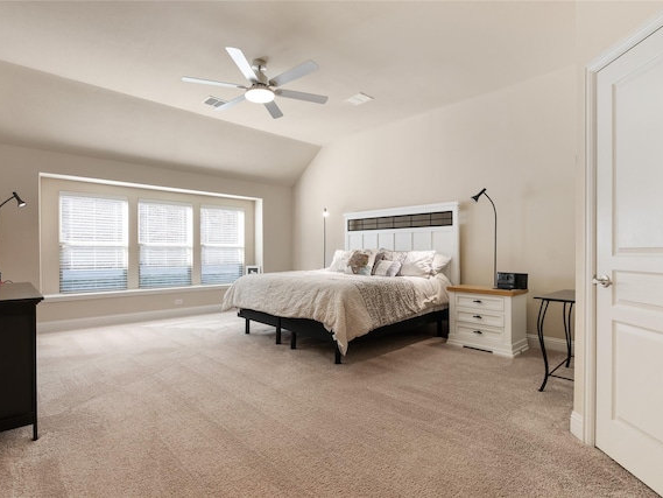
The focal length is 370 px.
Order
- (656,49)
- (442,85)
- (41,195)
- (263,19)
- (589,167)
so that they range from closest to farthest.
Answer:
(656,49) < (589,167) < (263,19) < (442,85) < (41,195)

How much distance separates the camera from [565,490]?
5.54 ft

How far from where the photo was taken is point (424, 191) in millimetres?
5339

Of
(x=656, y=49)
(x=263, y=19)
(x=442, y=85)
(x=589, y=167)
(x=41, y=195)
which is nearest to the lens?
(x=656, y=49)

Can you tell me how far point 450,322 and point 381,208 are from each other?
2250mm

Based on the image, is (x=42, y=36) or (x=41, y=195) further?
(x=41, y=195)

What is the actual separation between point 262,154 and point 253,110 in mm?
1437

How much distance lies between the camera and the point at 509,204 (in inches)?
176

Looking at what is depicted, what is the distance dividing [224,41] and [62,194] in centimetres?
382

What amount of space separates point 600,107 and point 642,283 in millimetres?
973

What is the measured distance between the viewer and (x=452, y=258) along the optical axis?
193 inches

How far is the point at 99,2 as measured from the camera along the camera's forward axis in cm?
276

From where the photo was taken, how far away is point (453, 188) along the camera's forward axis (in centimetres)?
500

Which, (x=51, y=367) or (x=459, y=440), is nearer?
(x=459, y=440)

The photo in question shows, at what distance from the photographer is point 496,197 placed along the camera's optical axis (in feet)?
15.0

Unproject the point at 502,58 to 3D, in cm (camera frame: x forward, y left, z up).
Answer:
(372, -171, 190)

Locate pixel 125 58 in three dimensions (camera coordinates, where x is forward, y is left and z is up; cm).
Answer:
(357, 199, 183)

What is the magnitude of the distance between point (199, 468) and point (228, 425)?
46 cm

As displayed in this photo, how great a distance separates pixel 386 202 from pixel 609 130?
154 inches

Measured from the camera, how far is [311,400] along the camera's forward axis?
107 inches

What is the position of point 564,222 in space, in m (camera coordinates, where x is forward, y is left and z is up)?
(4.02, -2.52, 0.29)

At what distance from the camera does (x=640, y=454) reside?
1.77 m

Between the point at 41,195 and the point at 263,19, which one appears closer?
the point at 263,19
